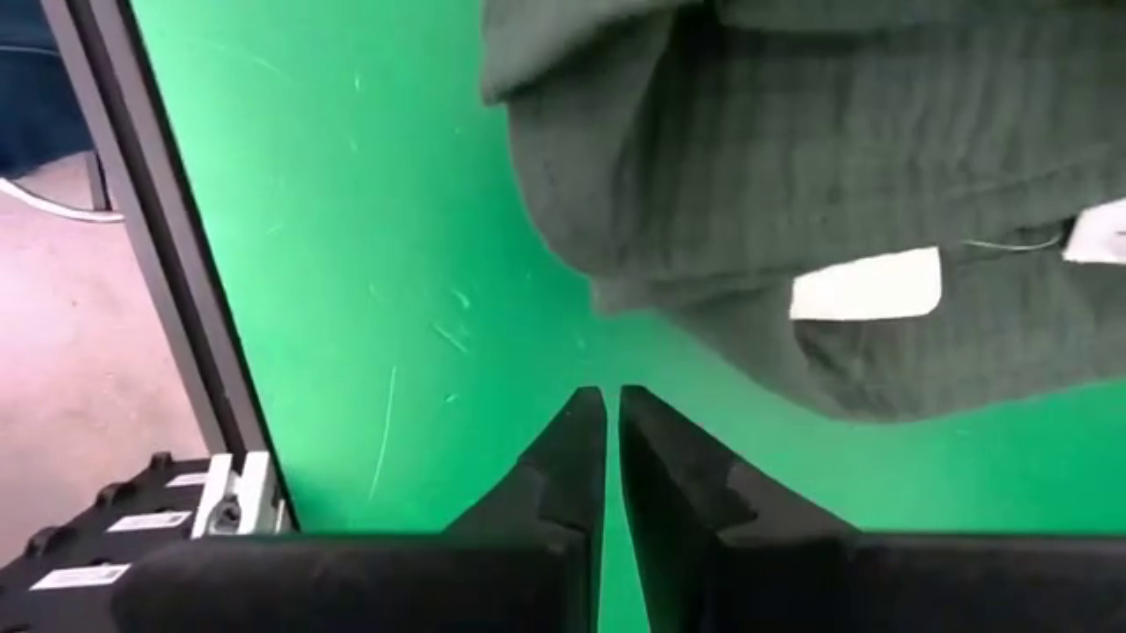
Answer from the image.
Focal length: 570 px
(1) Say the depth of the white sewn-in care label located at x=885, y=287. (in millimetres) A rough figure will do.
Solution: Approximately 116 millimeters.
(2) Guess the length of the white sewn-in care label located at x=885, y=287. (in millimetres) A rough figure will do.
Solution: Approximately 32 millimeters.
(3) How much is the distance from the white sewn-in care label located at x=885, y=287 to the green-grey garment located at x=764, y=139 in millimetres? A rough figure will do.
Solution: Approximately 40 millimeters.
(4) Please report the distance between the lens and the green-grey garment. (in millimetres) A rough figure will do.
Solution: Approximately 106 millimeters.
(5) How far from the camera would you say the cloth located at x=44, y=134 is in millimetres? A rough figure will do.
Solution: Approximately 413 millimeters.
